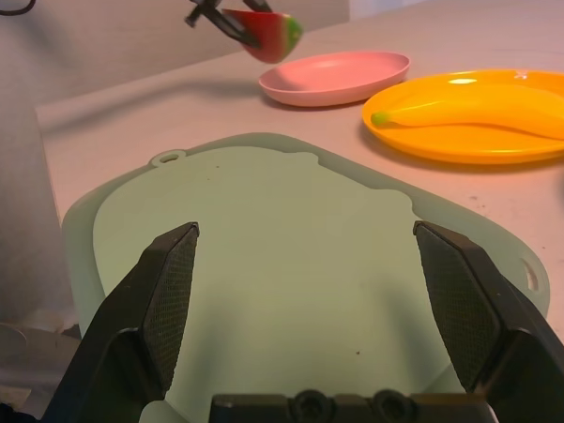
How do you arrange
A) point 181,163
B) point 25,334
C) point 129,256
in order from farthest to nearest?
point 25,334
point 181,163
point 129,256

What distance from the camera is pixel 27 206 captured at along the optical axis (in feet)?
2.50

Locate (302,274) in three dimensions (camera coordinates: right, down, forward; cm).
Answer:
(1.2, 3.5, 20.7)

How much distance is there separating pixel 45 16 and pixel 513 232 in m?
0.83

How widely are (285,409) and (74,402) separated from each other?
0.122ft

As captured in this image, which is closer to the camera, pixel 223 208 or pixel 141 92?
pixel 223 208

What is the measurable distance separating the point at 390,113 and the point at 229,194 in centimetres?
15.6

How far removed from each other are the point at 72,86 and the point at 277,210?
69.2 centimetres

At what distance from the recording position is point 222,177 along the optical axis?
308mm

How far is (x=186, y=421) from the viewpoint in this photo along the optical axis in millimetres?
149

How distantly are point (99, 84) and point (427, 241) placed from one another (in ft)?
2.73

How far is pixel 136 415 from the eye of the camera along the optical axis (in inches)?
3.28

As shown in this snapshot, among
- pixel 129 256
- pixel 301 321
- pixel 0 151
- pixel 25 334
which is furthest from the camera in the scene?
pixel 0 151

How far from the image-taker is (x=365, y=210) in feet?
0.81

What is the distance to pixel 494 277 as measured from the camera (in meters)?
0.09

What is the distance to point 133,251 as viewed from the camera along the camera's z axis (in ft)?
0.80

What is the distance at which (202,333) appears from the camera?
183 mm

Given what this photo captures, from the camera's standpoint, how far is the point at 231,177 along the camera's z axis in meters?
0.31

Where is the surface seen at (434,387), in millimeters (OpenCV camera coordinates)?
(61, 70, 147)

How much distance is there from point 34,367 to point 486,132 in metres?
0.61

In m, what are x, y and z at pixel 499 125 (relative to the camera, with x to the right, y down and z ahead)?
(0.179, -0.071, 0.304)

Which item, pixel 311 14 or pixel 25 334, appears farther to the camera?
pixel 311 14

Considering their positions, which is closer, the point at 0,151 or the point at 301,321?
the point at 301,321
